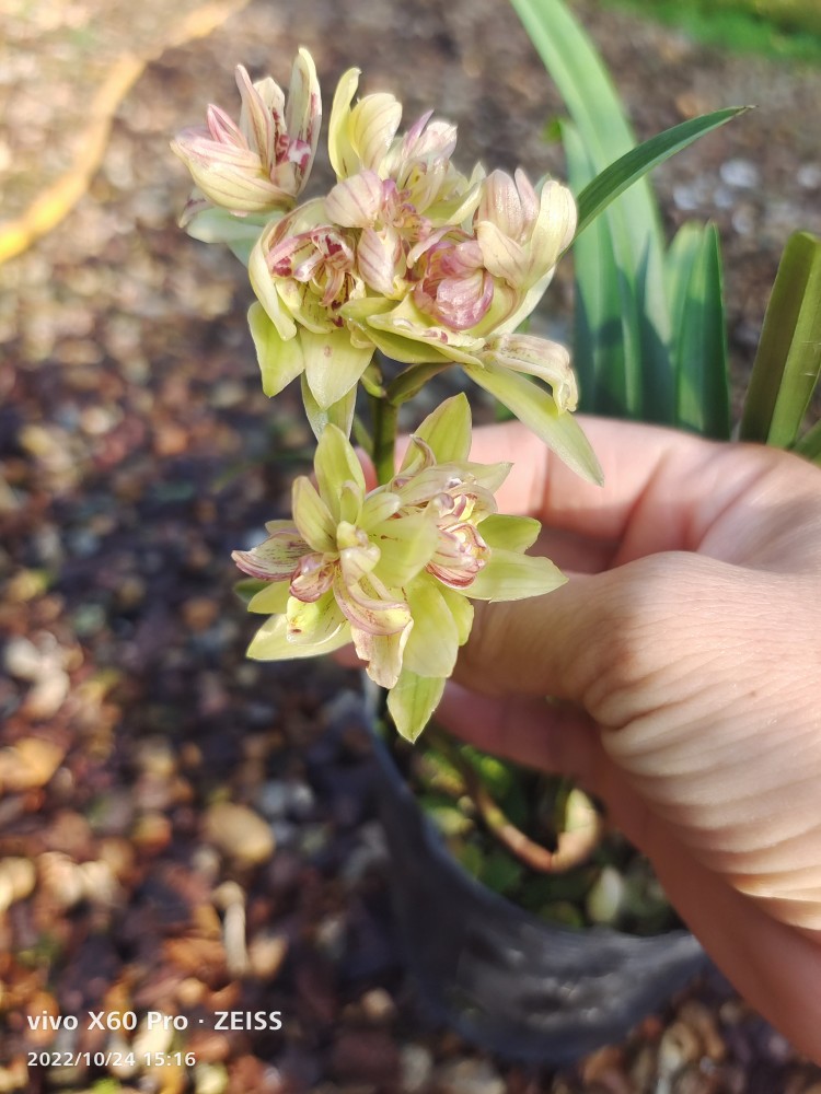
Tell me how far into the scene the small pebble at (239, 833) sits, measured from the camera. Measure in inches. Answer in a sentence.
The z-distance from the camera to the small pebble at (239, 833) is 20.7 inches.

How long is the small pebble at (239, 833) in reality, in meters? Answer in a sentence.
The estimate for the length of the small pebble at (239, 833) is 0.031 meters.

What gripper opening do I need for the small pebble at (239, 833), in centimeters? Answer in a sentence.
From the image, the width of the small pebble at (239, 833) is estimated at 2.1 centimeters.

